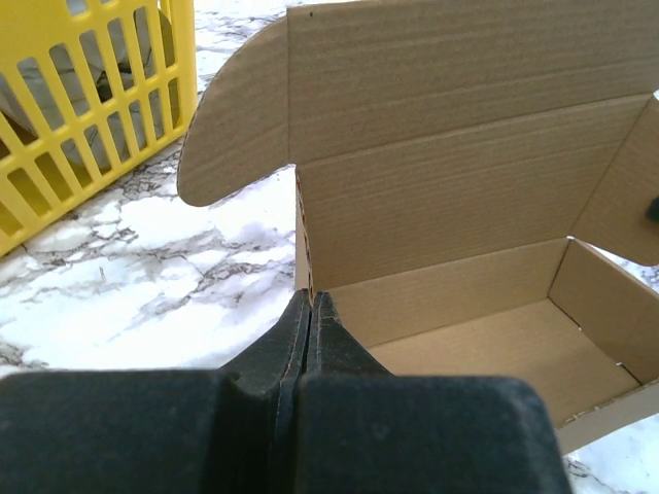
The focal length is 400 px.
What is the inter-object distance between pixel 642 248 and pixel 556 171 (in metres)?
0.06

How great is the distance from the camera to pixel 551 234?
0.23m

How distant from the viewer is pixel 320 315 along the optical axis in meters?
0.12

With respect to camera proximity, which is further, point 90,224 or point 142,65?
point 90,224

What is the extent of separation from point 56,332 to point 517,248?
0.873ft

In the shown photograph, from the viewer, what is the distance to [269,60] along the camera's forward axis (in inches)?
4.34

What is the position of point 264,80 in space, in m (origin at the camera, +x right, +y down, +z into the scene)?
(-0.019, -0.048, 0.113)

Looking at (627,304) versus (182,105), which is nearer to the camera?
(627,304)

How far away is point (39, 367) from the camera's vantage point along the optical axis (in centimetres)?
21.5

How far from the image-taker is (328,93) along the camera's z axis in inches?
4.88

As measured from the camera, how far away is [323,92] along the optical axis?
12.3 cm

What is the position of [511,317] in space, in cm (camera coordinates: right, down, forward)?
(11.5, 4.2, 25.8)

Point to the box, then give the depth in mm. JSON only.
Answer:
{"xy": [463, 206], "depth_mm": 188}

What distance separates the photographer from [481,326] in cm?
25.4

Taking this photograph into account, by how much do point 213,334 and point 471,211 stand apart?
15.8 cm

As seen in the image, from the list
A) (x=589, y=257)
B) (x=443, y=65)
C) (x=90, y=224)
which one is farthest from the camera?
(x=90, y=224)

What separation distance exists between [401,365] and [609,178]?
0.15 metres

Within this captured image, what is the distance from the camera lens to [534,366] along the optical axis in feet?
0.78
